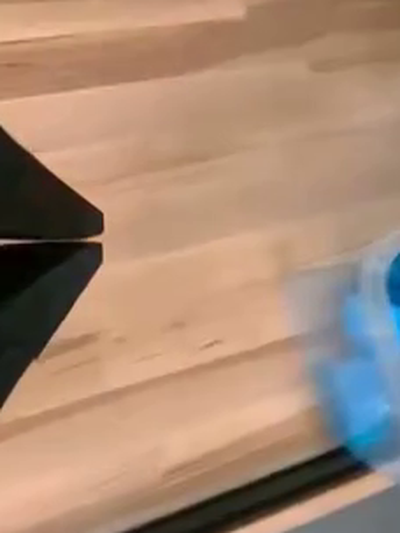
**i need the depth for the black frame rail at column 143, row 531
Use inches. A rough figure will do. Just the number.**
17

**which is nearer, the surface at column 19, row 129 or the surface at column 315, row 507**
surface at column 19, row 129

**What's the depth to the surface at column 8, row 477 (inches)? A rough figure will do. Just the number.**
16

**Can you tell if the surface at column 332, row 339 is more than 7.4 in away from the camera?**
Yes

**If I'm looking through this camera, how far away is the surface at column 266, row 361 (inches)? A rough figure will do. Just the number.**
18

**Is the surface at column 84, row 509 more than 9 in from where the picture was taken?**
Yes

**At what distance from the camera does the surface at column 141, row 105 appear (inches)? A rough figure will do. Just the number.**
17

